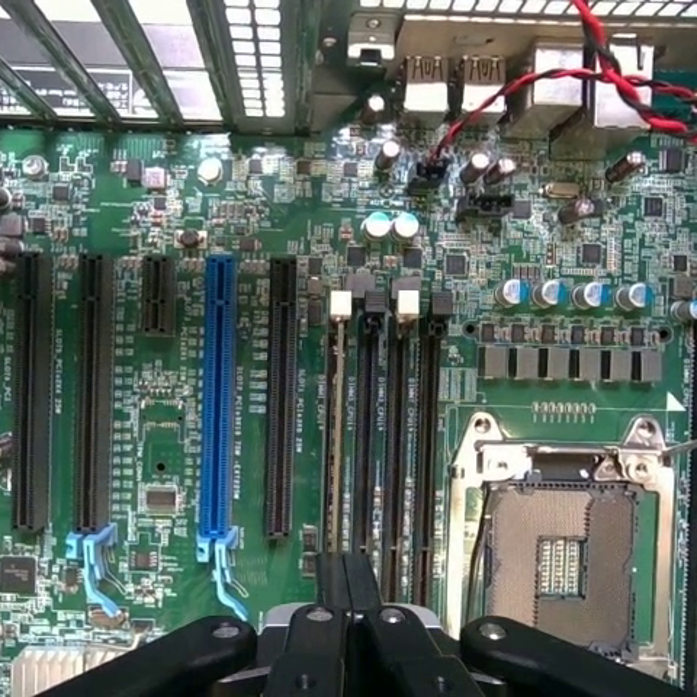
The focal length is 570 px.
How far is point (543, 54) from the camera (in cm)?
16.5
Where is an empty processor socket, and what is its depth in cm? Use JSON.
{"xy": [561, 559], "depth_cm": 19.3}
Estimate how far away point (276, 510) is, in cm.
18.9
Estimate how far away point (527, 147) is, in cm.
19.3
